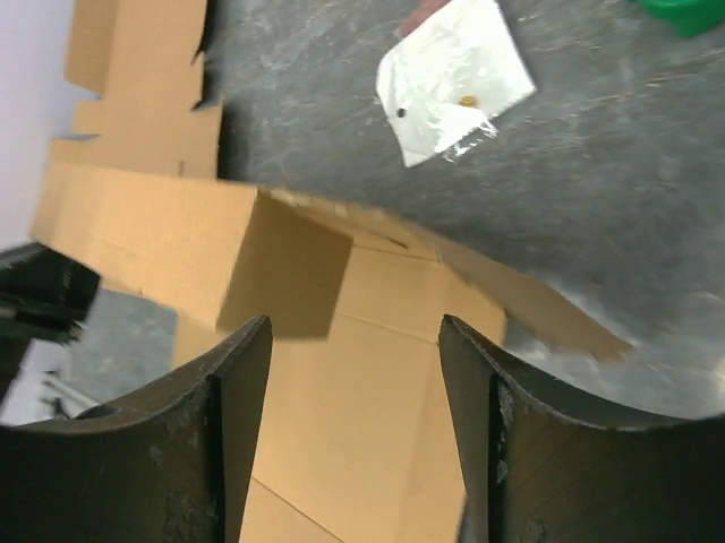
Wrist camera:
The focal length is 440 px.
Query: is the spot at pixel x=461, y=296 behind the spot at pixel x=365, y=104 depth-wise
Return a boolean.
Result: false
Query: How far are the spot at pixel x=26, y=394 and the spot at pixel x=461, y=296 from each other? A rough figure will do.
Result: 802 millimetres
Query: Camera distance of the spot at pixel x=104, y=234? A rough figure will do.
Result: 250 millimetres
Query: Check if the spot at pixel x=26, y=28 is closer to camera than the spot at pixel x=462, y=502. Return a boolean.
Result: false
